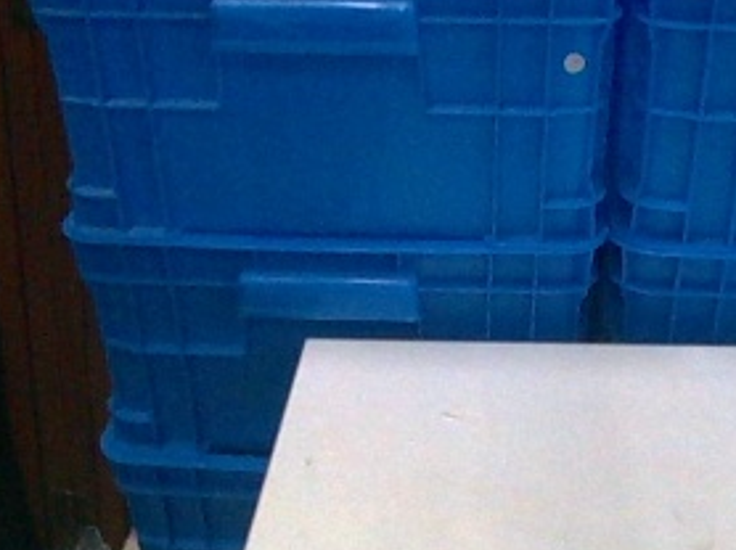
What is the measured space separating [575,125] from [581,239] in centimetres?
6.8

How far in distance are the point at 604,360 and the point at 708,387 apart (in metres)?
0.06

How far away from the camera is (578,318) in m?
0.63

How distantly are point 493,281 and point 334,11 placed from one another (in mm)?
180

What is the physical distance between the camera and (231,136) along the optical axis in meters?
0.60

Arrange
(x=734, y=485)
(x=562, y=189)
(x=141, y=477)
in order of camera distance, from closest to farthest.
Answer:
(x=734, y=485), (x=562, y=189), (x=141, y=477)

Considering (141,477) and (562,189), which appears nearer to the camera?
(562,189)

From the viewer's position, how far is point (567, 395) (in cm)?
57.3

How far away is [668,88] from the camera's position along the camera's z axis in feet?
1.87

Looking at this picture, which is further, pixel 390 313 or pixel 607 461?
pixel 390 313

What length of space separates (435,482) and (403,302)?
138mm

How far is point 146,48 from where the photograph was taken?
0.58 m

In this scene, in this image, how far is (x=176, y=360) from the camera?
67.7 centimetres

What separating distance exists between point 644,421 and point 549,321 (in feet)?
0.34

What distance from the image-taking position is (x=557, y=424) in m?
0.55

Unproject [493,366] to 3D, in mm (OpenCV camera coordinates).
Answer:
(71, 52, 601)

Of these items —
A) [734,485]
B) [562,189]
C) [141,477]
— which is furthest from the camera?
[141,477]

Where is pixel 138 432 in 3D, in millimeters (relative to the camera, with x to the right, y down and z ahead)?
(-147, 103, 710)

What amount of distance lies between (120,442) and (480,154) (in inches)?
12.35

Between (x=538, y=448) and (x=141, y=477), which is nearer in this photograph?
(x=538, y=448)

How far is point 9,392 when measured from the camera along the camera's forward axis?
118.1 centimetres

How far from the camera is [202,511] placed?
2.365 feet

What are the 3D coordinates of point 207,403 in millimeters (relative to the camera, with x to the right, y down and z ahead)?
(-100, 82, 689)
